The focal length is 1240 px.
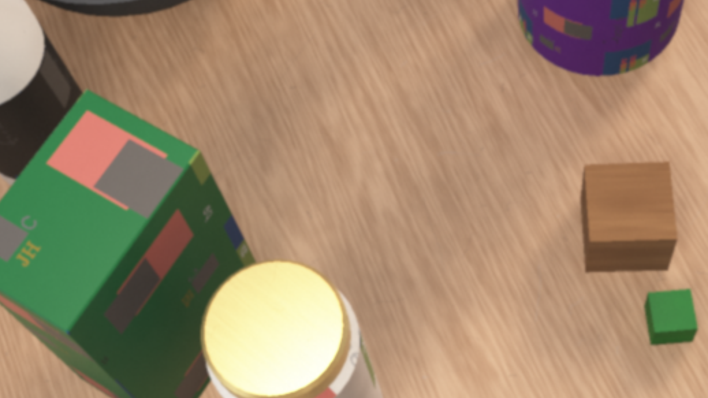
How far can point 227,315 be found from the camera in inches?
19.06

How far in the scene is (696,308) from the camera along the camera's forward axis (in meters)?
0.605

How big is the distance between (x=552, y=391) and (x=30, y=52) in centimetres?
29.5

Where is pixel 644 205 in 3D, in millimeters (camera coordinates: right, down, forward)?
(136, 3, 587)

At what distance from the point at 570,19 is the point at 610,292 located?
0.135 m

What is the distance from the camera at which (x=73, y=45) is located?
2.332 feet

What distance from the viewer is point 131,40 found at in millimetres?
708

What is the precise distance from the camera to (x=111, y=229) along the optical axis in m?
0.478

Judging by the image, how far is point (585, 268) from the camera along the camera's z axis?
0.616 metres

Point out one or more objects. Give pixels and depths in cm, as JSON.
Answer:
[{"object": "jar", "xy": [294, 368], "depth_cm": 47.2}, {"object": "cube", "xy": [628, 216], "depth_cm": 58.6}]

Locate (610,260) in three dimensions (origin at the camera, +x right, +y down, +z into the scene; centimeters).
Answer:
(12.4, 3.0, 60.4)

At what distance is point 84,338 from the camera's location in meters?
0.476

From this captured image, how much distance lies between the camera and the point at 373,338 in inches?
24.31
